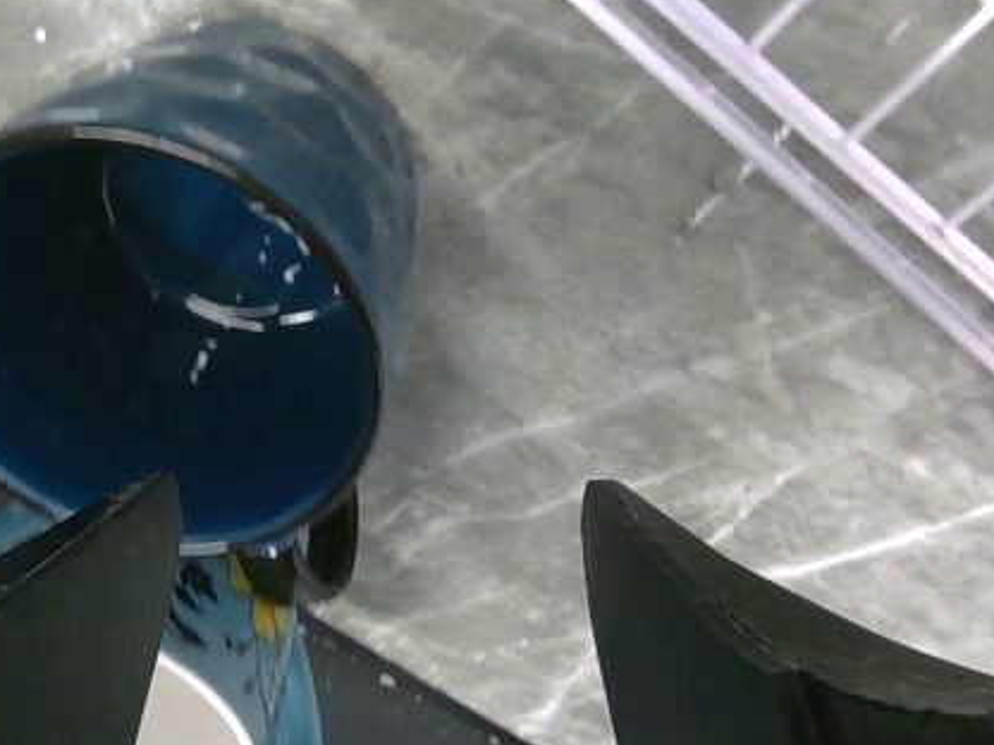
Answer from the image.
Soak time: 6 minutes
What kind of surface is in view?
A grey, marble-look surface
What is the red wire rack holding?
The rack is whitish, not red
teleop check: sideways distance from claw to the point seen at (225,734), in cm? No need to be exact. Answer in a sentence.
In the left-right direction, the point seen at (225,734) is displaced from the claw by 3 cm to the left.
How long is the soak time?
The soak time is 6 minutes.
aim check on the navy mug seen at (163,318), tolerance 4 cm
no
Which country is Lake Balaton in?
Hungary
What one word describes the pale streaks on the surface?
Veins
